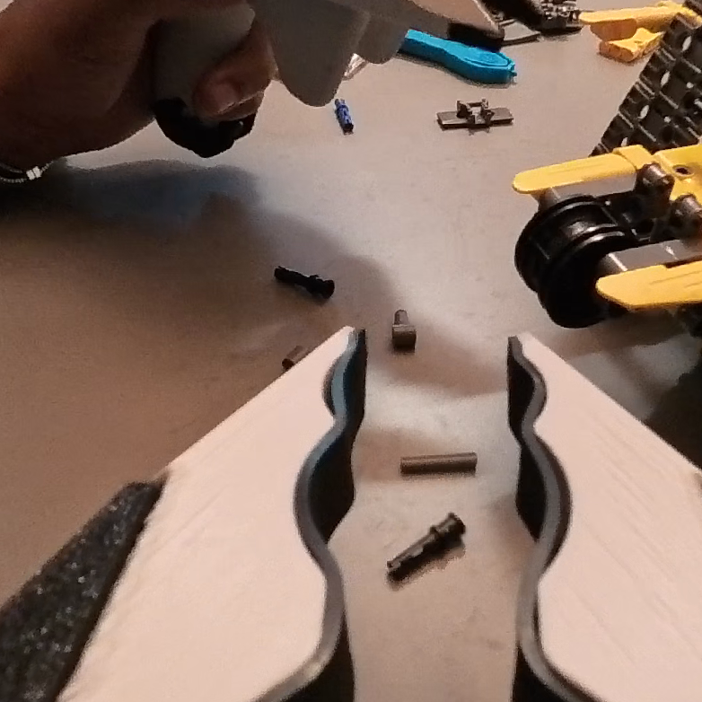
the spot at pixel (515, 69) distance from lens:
40.1 cm
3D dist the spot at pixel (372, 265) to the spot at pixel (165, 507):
20.8 cm
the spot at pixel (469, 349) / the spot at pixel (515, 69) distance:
21.6 cm
